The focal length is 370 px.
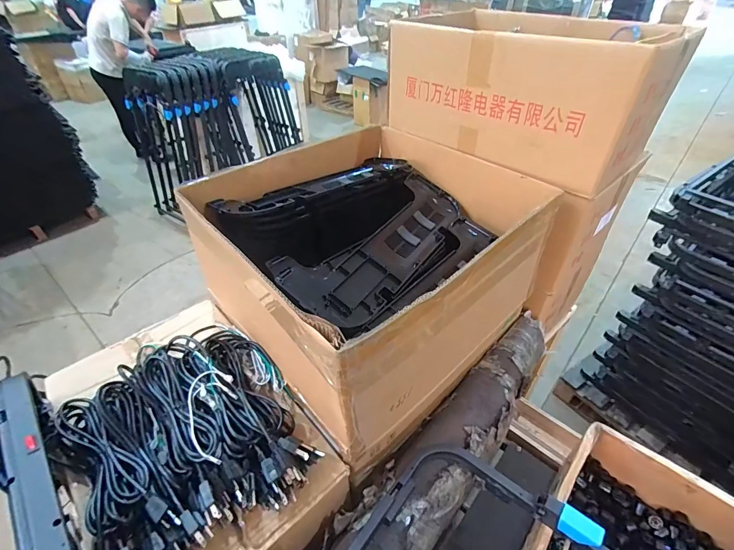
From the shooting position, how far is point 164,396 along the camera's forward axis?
626 mm

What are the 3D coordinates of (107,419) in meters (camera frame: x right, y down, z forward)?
(-0.440, 0.246, 0.621)

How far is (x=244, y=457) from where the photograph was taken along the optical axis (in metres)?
0.572

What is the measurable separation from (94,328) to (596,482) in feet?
8.034

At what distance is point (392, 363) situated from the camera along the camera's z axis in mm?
507

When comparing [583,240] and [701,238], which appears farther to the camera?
[701,238]

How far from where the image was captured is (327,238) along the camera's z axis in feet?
2.572

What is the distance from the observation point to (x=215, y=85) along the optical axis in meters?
2.350

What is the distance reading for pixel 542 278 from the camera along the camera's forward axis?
0.838m

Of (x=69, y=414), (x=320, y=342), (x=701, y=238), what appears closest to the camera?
(x=320, y=342)

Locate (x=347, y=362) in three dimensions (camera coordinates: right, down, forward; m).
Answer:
(-0.023, 0.105, 0.439)

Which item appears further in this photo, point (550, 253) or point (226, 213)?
point (550, 253)

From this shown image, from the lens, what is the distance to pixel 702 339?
1.166 m

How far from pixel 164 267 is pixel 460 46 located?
2290 millimetres

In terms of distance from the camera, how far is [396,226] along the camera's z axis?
2.670 ft

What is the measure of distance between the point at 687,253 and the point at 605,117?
0.800 meters

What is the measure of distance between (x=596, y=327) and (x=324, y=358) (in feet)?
6.616

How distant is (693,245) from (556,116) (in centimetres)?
81.6

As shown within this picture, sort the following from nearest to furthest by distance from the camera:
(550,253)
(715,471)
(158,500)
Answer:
(158,500)
(550,253)
(715,471)

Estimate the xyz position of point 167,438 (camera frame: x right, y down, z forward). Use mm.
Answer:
(-332, 271, 610)

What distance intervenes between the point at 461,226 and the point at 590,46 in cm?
38.0

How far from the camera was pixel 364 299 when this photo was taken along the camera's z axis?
66.8cm

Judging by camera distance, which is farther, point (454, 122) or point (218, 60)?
point (218, 60)
